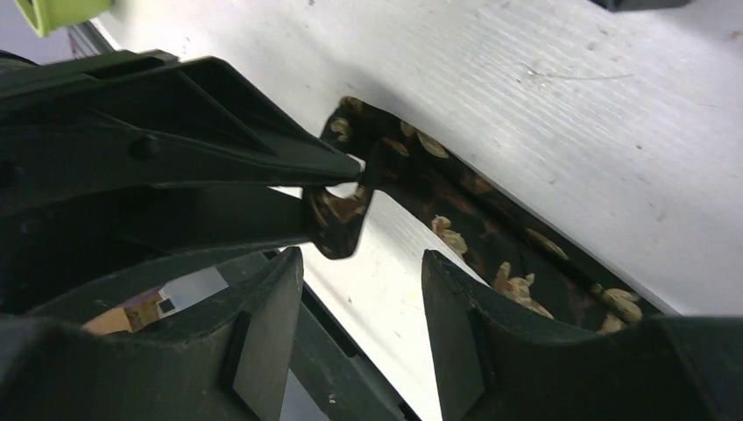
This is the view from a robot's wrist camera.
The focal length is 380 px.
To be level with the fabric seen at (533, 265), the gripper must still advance 0.9 centimetres.
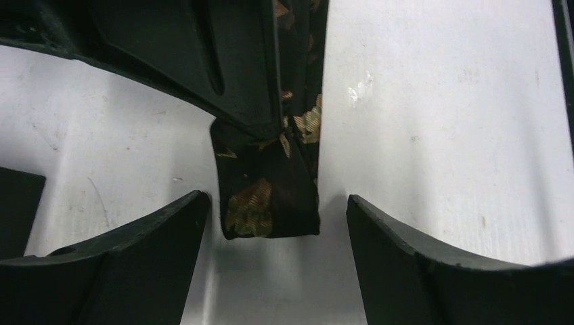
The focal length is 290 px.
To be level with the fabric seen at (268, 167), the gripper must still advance 1.4 centimetres.
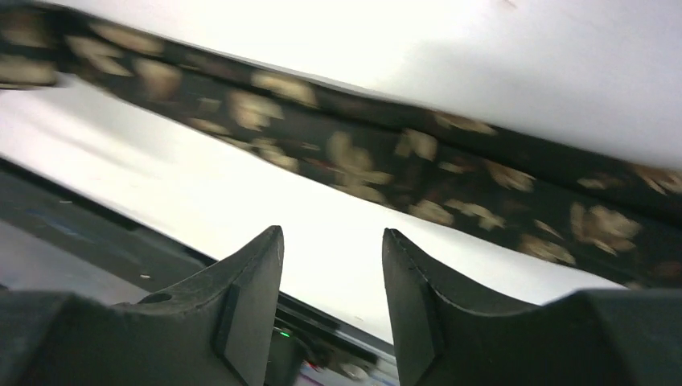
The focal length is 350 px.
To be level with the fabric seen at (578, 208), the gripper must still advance 1.2 centimetres.
